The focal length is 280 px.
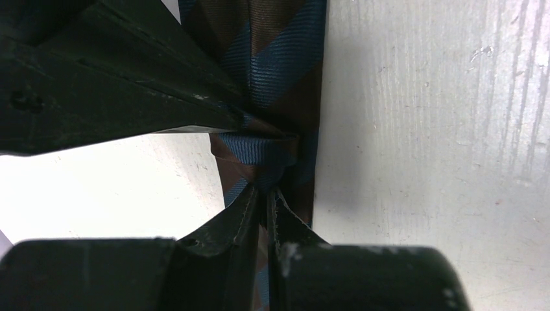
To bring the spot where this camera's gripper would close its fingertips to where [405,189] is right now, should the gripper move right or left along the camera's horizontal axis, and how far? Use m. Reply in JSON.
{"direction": "right", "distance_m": 0.062}

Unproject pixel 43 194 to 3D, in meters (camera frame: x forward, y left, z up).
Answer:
(0.283, 0.234, -0.036)

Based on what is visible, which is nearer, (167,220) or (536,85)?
(536,85)

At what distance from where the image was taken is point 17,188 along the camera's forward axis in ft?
0.990

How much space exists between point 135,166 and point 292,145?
12.8cm

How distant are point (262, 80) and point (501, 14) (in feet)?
0.260

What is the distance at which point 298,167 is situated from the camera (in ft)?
0.426

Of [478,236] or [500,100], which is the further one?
[478,236]

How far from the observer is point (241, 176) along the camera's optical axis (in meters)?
0.143

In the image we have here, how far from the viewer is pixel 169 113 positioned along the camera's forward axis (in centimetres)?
8.7

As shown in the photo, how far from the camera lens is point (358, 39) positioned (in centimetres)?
9.9

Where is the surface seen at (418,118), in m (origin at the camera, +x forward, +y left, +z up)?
(0.105, -0.055, 0.015)

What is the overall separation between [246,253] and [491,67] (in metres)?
0.099

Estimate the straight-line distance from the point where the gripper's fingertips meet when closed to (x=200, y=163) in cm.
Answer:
4.3

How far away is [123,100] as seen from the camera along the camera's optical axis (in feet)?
0.243

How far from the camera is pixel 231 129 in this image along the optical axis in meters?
0.116

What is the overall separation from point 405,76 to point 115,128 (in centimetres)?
9.5

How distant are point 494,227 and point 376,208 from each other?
0.152 feet

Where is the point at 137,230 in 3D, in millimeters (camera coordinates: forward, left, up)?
(239, 116, -61)

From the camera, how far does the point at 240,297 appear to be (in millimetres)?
80

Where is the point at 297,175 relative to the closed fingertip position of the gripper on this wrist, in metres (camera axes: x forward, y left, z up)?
(-0.017, -0.016, 0.009)

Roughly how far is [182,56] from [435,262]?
0.090 metres

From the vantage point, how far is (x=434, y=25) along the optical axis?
8.9 cm

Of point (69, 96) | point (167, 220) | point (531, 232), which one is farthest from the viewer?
point (167, 220)

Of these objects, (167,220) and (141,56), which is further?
(167,220)

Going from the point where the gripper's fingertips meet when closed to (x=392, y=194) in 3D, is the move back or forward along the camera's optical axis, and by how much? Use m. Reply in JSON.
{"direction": "back", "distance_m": 0.024}

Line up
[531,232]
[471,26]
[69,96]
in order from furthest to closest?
[531,232]
[471,26]
[69,96]
